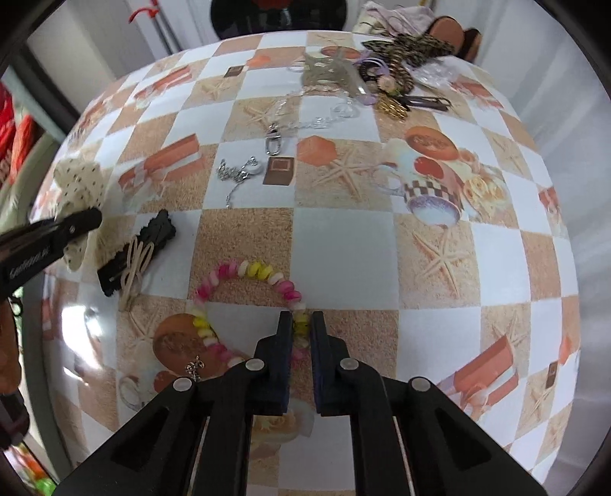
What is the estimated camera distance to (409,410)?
53 mm

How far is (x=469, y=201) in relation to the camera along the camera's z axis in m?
0.15

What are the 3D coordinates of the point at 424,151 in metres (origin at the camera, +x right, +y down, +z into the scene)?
(0.103, -0.090, 0.160)

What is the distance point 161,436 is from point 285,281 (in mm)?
107

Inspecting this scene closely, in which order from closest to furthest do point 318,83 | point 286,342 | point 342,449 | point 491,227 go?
point 286,342
point 342,449
point 491,227
point 318,83

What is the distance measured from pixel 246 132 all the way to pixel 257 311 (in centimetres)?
14.3

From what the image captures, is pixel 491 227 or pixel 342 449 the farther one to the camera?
pixel 491 227

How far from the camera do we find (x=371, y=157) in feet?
0.52

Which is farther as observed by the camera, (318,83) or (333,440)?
(318,83)

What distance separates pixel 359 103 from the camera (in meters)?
0.18

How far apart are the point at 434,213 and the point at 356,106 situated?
0.393ft

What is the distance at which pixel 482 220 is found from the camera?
0.465 ft

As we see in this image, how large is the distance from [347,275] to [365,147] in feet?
0.34

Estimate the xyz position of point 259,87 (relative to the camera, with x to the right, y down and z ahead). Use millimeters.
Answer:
(-41, -178, 191)

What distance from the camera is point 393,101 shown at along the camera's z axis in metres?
0.17

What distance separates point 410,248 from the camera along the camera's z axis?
0.14 meters

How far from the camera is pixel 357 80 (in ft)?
0.52

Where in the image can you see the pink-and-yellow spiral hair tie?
[244,301]
